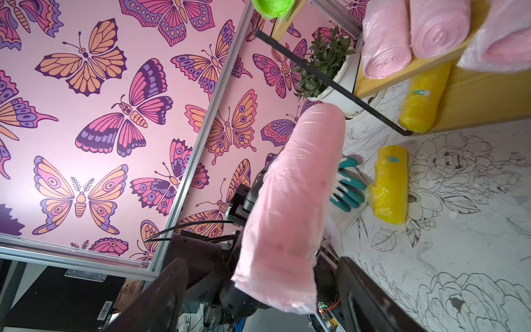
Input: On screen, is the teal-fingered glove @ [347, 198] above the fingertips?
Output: Yep.
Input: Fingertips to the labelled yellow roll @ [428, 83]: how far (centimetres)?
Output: About 43.1cm from the labelled yellow roll @ [428, 83].
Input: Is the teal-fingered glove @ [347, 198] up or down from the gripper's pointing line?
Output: It's down.
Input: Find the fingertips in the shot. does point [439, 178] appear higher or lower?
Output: Point [439, 178] is higher in the shot.
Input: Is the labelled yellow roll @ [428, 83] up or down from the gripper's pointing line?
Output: Shift up.
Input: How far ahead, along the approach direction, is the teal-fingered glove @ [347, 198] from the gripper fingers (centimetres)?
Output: 30.5cm in the pointing direction.
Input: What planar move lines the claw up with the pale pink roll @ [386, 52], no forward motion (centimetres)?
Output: Translate 16.1cm to the right and 9.9cm up.
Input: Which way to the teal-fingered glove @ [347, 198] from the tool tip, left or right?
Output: Right.
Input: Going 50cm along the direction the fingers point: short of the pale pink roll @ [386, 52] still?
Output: Nope.
